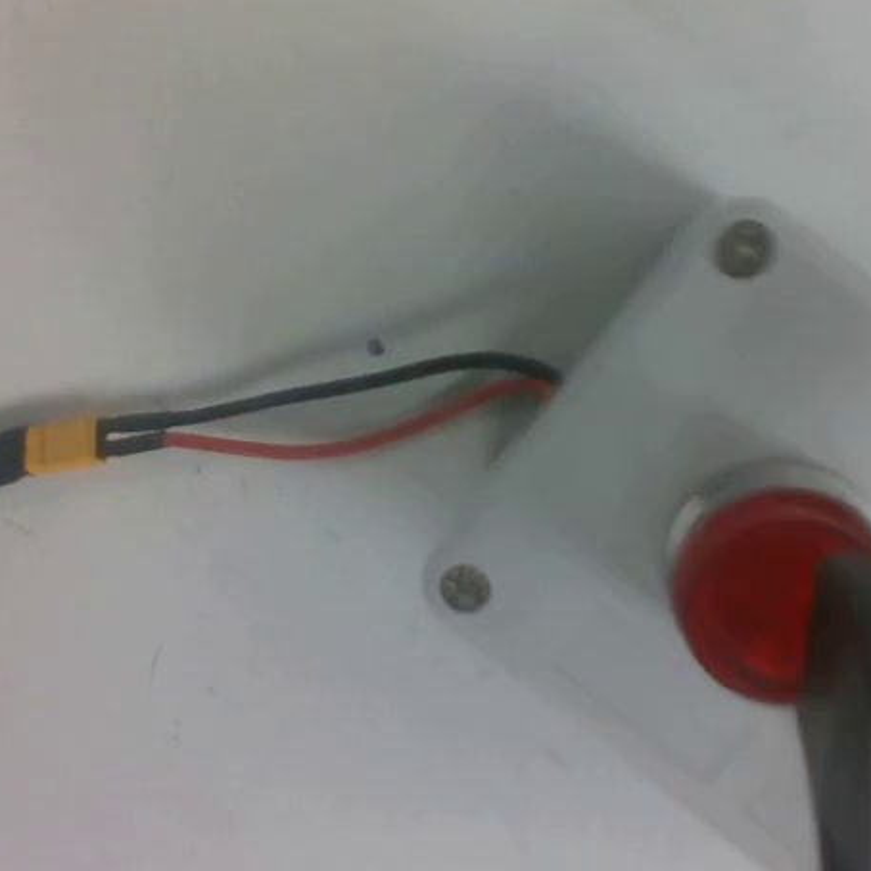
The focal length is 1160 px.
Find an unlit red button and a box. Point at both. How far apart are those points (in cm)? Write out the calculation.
Unlit red button: pixel (764, 595), depth: about 14.2 cm
Box: pixel (611, 449), depth: about 15.8 cm
Gap across the image: about 2.4 cm
Depth gap = 15.8 - 14.2 = 1.6 cm
Straight-line distance = sqrt(gap across the image^2 + depth gap^2) = sqrt(2.4^2 + 1.6^2) = 2.9 cm
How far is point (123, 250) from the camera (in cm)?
23.9
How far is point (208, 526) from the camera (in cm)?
24.6
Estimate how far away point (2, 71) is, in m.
0.237
